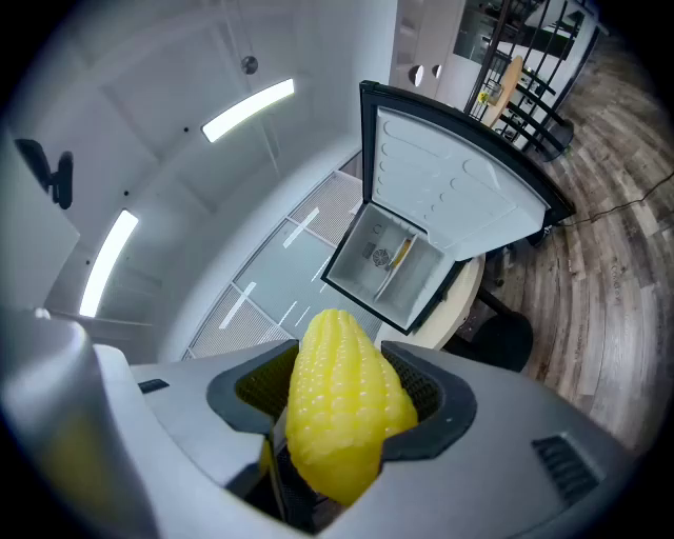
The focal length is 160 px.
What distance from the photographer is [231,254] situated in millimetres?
1869

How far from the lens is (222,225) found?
2008 millimetres

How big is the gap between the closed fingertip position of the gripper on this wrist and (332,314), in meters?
0.019

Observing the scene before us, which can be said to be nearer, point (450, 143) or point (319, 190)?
point (450, 143)

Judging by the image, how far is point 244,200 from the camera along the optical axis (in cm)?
213.7

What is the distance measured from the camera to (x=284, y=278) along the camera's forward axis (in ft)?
5.740

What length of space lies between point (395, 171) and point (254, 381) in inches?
18.39

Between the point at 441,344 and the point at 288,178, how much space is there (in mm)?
2703

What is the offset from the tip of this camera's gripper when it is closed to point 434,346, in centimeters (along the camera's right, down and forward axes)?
(30.9, 20.4, 31.8)

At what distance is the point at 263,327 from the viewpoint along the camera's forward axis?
157.7 centimetres

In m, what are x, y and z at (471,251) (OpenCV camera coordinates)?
(0.381, -0.042, 0.378)

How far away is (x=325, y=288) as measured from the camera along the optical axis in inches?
66.99

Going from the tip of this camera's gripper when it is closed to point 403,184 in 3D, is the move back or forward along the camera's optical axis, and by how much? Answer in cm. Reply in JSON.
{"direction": "forward", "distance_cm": 28.7}

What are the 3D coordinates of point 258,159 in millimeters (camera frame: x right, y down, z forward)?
(-1337, -1778, 2207)

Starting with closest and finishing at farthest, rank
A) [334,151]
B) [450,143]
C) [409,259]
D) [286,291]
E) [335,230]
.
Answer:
[450,143] → [409,259] → [286,291] → [335,230] → [334,151]

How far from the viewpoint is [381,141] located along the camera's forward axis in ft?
0.989

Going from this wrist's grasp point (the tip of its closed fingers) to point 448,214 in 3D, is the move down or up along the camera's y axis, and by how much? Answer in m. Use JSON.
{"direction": "up", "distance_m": 0.195}

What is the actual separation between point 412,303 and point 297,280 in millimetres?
1314

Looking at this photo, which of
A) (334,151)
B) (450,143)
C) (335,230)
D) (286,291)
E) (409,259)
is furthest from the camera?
(334,151)

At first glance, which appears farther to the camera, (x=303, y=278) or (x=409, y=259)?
(x=303, y=278)

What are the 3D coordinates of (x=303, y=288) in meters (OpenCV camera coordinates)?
(-0.379, 0.256, 1.705)

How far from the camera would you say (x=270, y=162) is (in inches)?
92.66

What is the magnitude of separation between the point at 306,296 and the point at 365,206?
50.78 inches

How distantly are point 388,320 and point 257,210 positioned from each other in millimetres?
2251

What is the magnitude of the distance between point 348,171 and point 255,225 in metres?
1.681

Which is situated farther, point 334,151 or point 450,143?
point 334,151

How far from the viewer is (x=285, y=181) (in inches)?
88.40
